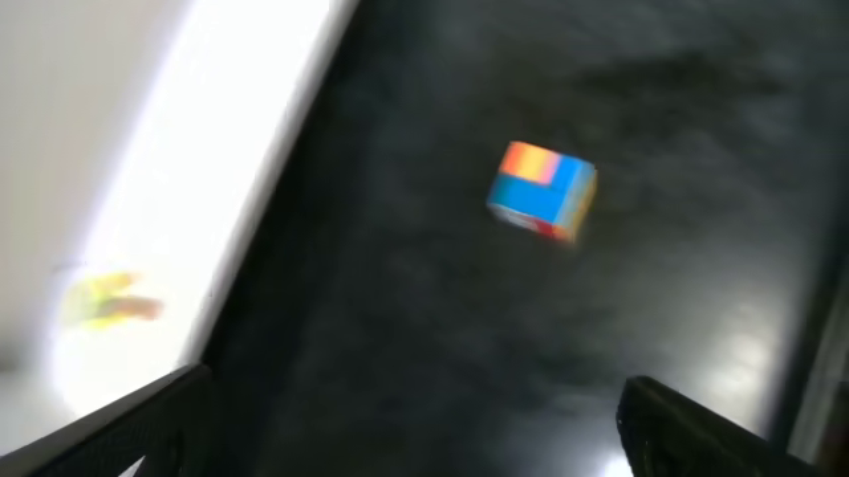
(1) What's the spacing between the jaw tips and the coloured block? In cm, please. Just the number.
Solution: 23.9
